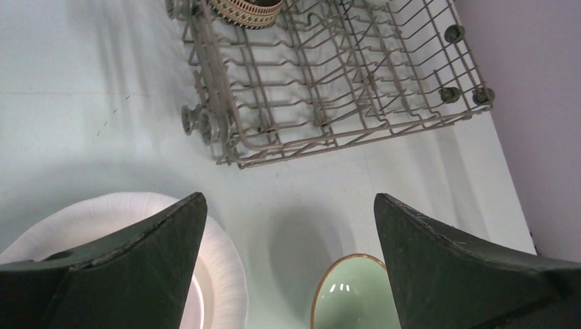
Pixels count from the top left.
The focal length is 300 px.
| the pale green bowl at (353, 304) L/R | right |
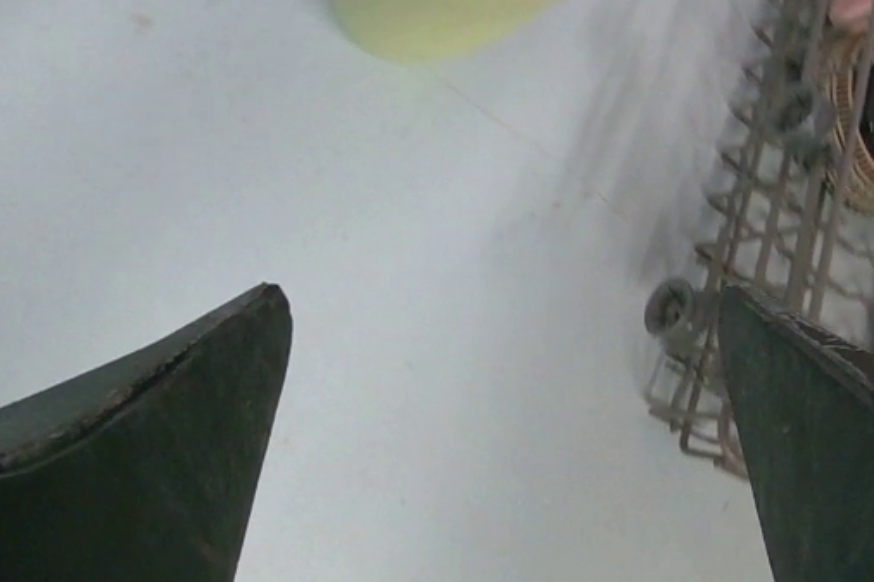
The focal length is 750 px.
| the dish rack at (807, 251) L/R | right |
